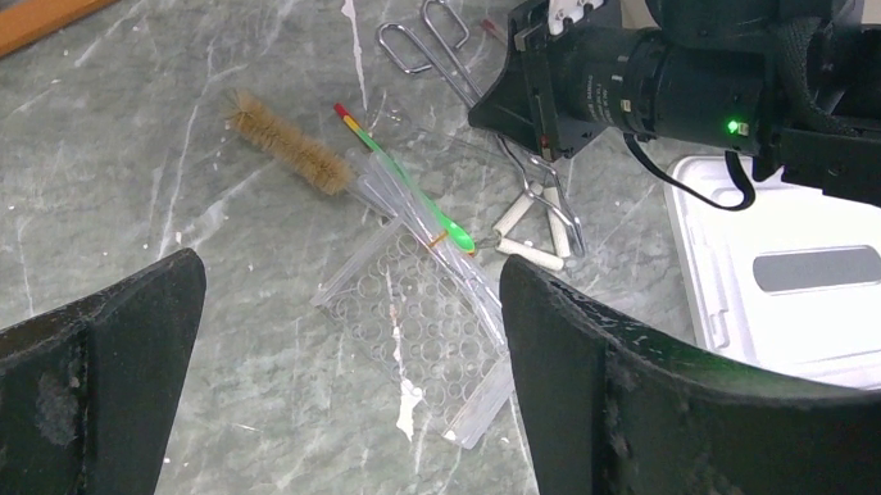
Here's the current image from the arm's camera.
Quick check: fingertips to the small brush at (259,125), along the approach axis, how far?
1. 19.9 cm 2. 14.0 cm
1.

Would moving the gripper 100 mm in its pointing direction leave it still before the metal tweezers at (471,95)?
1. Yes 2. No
1.

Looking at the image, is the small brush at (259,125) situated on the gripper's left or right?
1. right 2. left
2.

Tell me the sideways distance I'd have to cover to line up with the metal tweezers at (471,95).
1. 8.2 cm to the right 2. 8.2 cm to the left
1.

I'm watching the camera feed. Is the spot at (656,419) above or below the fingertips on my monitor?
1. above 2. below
2.

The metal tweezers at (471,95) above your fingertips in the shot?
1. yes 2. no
1.

